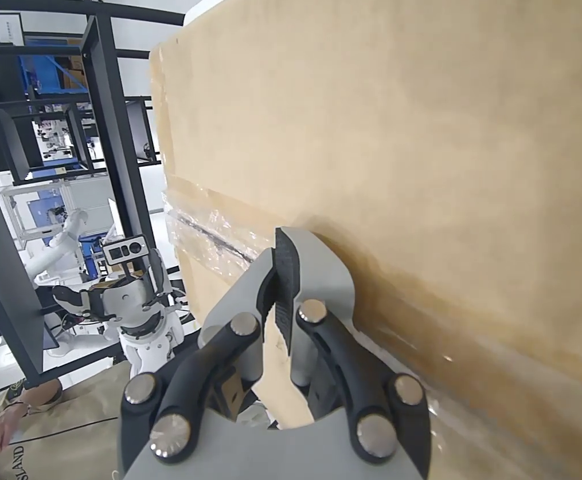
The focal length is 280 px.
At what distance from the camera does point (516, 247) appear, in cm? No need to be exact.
7 centimeters.
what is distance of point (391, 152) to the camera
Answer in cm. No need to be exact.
9 centimeters.
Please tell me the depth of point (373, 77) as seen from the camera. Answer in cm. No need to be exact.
9 centimeters.
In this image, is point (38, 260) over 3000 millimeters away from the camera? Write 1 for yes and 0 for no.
0
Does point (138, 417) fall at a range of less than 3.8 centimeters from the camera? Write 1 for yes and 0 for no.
0
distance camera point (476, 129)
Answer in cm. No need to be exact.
7 centimeters.
